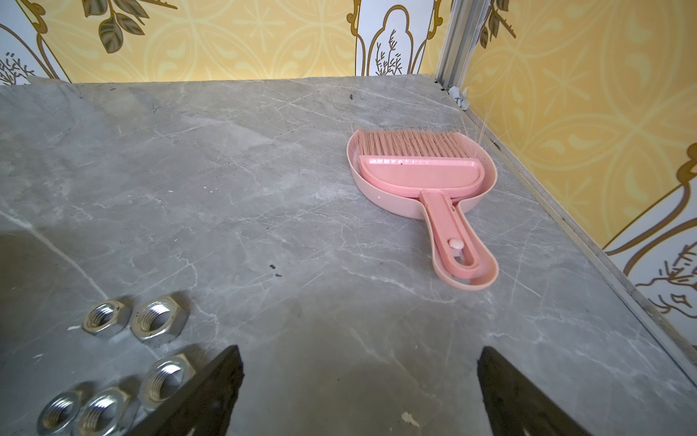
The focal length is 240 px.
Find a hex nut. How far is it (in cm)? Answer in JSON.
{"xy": [105, 321], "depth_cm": 15.4}
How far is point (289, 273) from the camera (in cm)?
18.5
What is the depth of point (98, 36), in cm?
34.0
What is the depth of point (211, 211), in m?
0.216
